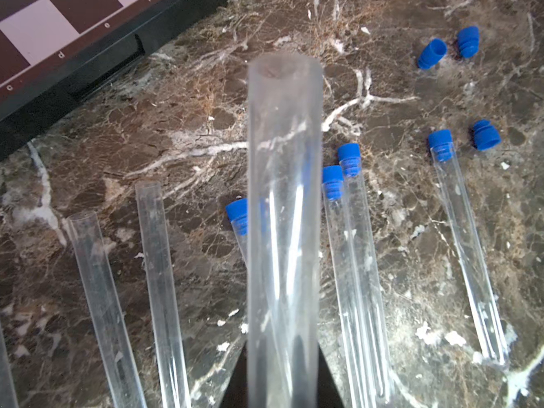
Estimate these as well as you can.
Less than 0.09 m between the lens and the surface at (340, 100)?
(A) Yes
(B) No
(B) No
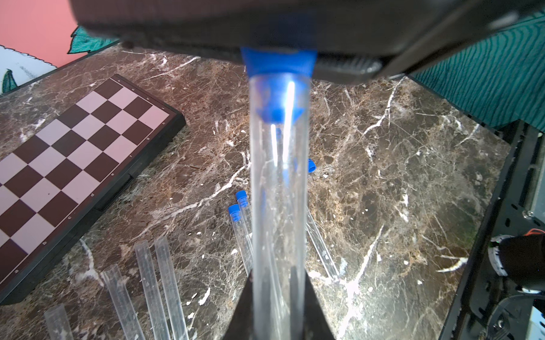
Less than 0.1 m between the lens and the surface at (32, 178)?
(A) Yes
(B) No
(B) No
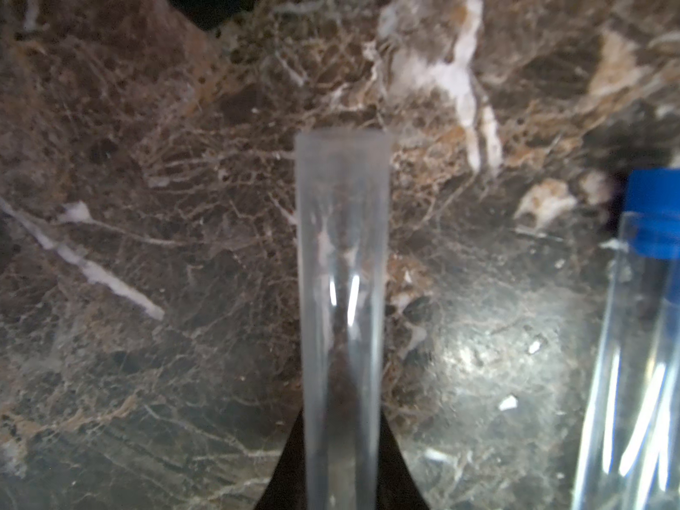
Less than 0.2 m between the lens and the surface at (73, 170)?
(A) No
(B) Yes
(B) Yes
